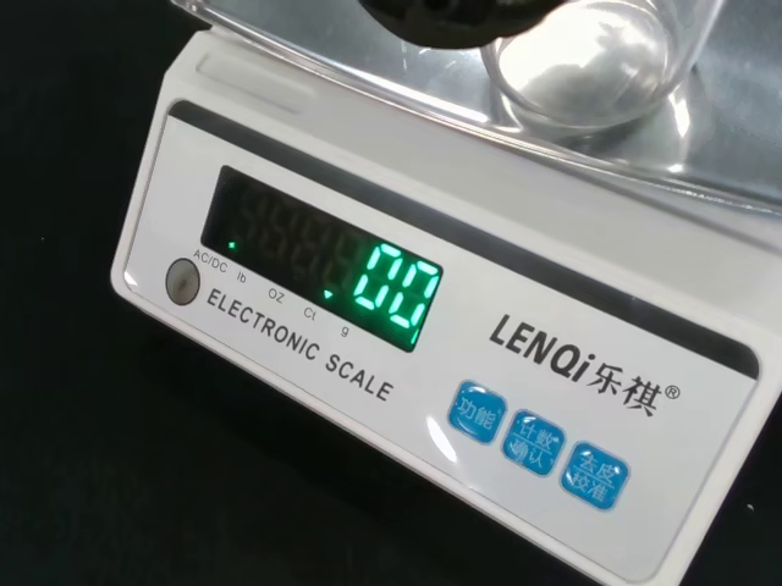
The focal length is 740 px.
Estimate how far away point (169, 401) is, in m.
0.246
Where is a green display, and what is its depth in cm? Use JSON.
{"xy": [379, 286], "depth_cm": 20.4}
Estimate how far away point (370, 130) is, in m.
0.205
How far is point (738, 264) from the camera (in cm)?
17.1
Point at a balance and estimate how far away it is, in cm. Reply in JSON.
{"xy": [541, 322], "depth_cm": 18.5}
